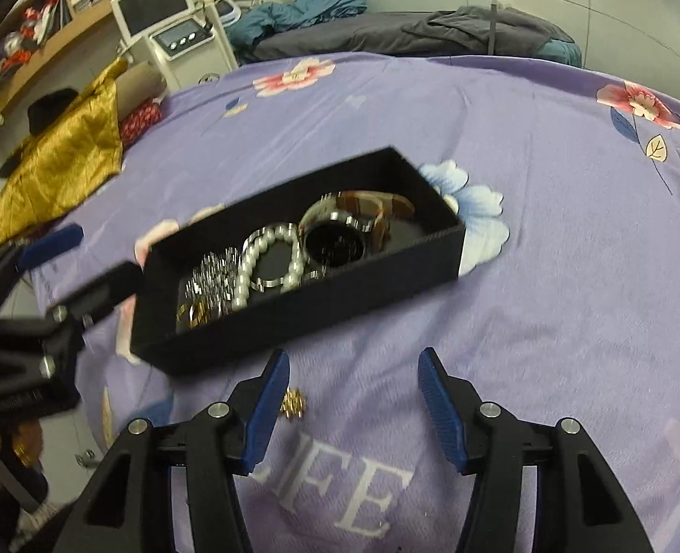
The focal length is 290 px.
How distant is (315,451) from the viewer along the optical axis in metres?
0.122

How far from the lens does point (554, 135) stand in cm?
20.7

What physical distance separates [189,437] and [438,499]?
103mm

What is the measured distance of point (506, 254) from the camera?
0.505 ft

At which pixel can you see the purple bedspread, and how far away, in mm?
[565, 257], 139 mm

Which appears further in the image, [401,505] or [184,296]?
[184,296]

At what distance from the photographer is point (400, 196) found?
19.1 centimetres

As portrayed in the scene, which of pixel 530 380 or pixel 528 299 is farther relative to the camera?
pixel 528 299

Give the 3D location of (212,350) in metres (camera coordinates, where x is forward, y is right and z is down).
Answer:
(0.147, -0.071, 0.041)

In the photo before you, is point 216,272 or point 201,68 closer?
point 216,272

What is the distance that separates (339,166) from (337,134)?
131 millimetres

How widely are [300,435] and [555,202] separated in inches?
8.92

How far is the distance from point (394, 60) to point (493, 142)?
1.051 feet

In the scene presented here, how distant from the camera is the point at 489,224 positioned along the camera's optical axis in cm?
17.2

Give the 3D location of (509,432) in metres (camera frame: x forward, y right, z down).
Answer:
(0.061, 0.046, 0.043)

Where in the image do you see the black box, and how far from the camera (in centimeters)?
(302, 311), 14.2 centimeters

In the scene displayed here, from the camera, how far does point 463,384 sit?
3.42 inches

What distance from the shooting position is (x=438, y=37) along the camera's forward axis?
516 millimetres

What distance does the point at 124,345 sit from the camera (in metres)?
0.187

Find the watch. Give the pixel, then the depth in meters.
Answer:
[337,243], 0.169 meters
